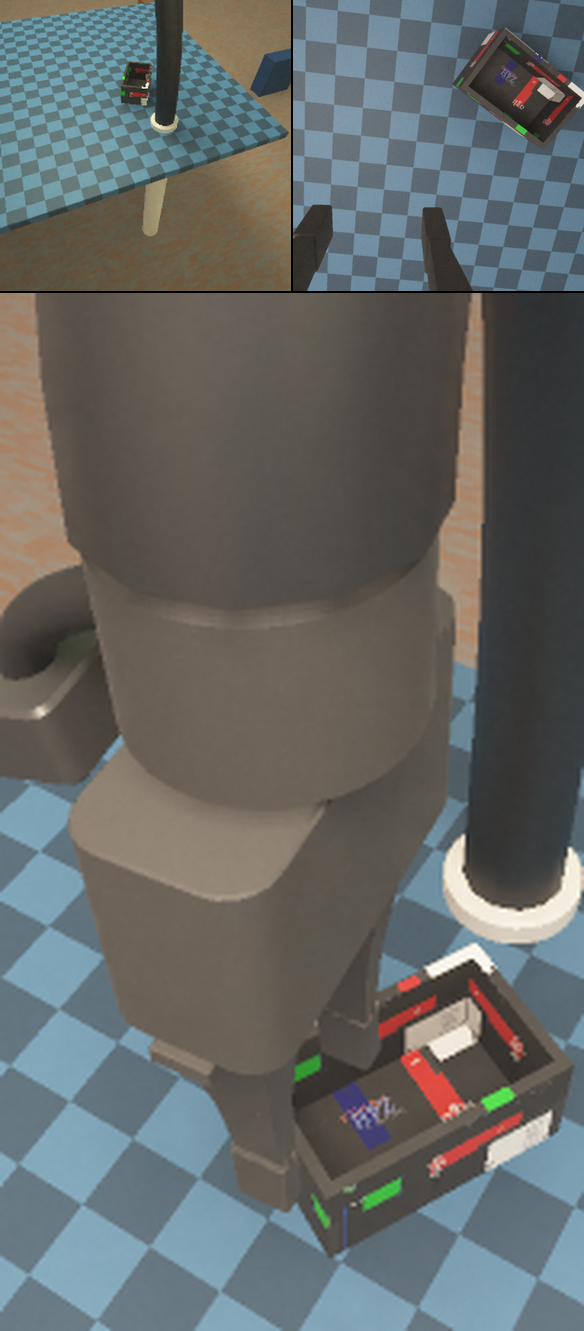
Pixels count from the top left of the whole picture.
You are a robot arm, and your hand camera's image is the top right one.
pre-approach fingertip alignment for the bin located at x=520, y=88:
198 millimetres to the right, 42 millimetres up.
